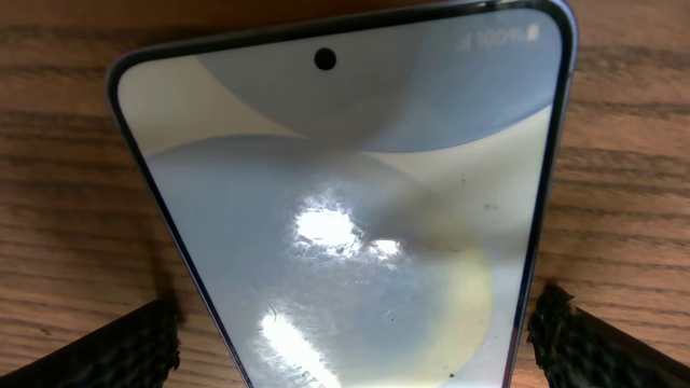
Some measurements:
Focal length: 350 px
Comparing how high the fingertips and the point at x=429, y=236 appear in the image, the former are lower.
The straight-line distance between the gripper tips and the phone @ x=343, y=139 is 5.1 centimeters.
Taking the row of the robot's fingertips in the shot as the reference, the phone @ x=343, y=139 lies above it.
